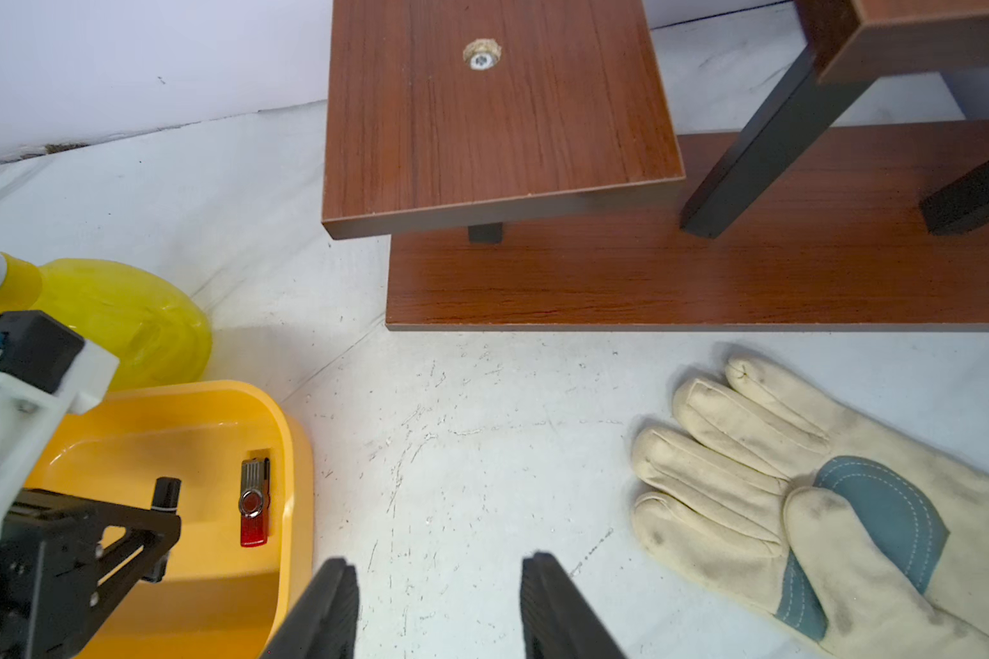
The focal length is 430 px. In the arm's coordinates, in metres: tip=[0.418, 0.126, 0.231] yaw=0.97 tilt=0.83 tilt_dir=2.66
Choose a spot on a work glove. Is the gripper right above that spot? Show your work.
Work glove: pixel (791, 509)
Spot straight below the gripper: (479, 532)
Error right in the picture ~ 0.189 m
Error up in the picture ~ 0.014 m
Picture right, in the arm's axes = (cos(yaw), sin(yaw)) = (cos(0.97), sin(0.97)) = (0.565, 0.825)
Picture up, in the arm's axes = (-sin(yaw), cos(yaw)) = (-0.825, 0.565)
Move = error right * picture right + error up * picture up = 0.189 * (0.565, 0.825) + 0.014 * (-0.825, 0.565) = (0.095, 0.164) m
Goal = tip + move = (0.418, 0.126) + (0.095, 0.164) = (0.513, 0.290) m
Length of the move = sqrt(0.095**2 + 0.164**2) = 0.190 m
Lined up (within 0.02 m)? 0.190 >= 0.02, so no
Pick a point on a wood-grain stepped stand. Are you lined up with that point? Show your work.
Wood-grain stepped stand: pixel (491, 91)
Spot straight below the gripper: (479, 532)
Error right in the picture ~ 0.019 m
Error up in the picture ~ 0.180 m
Picture right, in the arm's axes = (cos(yaw), sin(yaw)) = (cos(0.97), sin(0.97)) = (0.565, 0.825)
Picture up, in the arm's axes = (-sin(yaw), cos(yaw)) = (-0.825, 0.565)
Move = error right * picture right + error up * picture up = 0.019 * (0.565, 0.825) + 0.180 * (-0.825, 0.565) = (-0.138, 0.117) m
Goal = tip + move = (0.418, 0.126) + (-0.138, 0.117) = (0.280, 0.243) m
Length of the move = sqrt((-0.138)**2 + 0.117**2) = 0.181 m
Lined up (within 0.02 m)? 0.181 >= 0.02, so no
